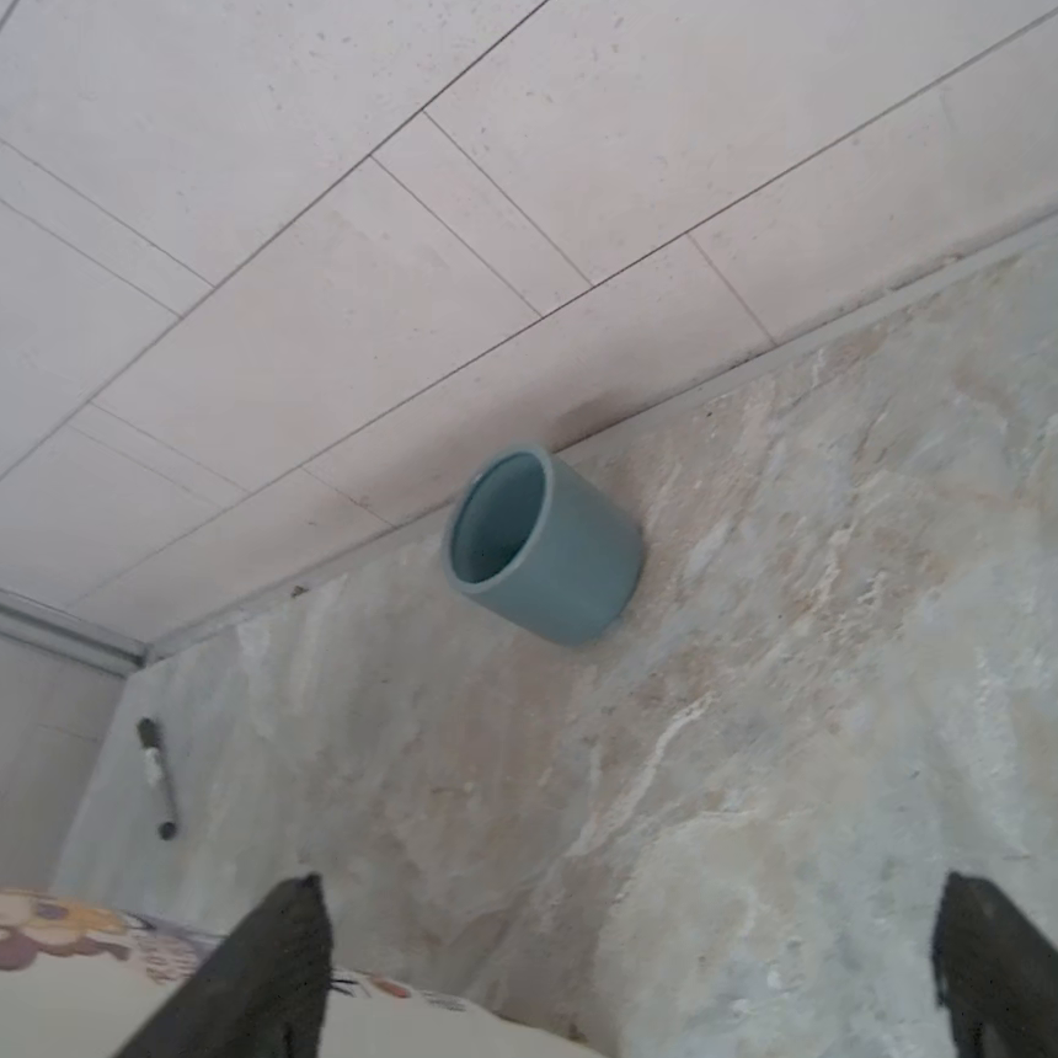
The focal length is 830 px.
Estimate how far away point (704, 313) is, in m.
0.458
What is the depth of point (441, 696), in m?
0.476
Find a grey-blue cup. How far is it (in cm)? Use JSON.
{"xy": [543, 549], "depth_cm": 39.1}
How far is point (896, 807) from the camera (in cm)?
29.6
